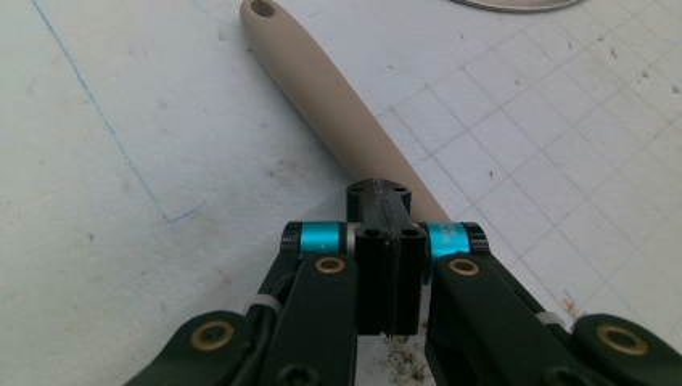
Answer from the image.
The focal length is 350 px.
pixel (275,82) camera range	5.4 inches
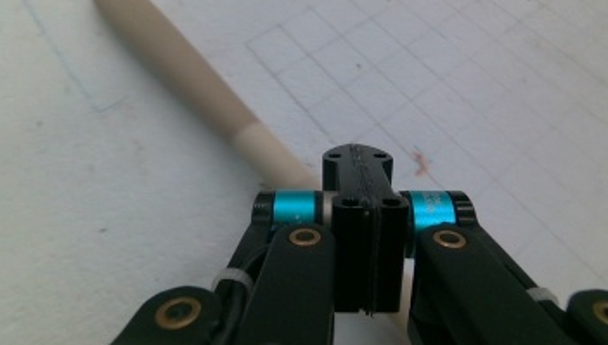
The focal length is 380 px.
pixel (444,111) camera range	6.3 inches
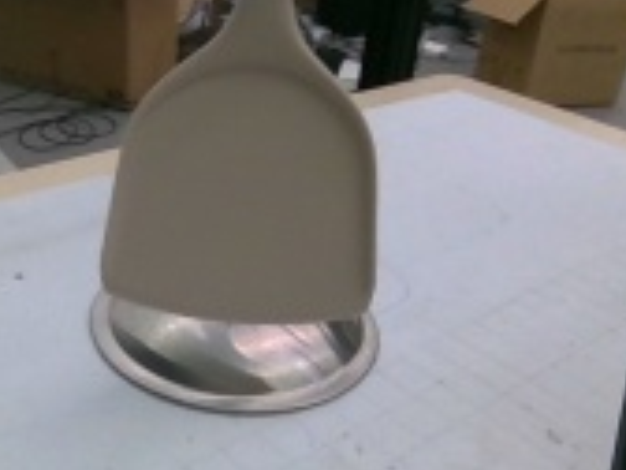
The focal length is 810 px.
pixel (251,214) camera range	11.4 inches
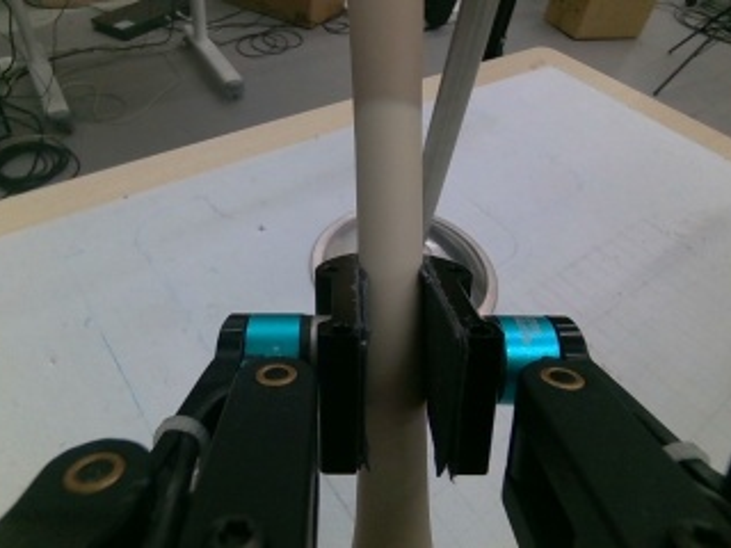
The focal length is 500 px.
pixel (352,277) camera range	3.7 inches
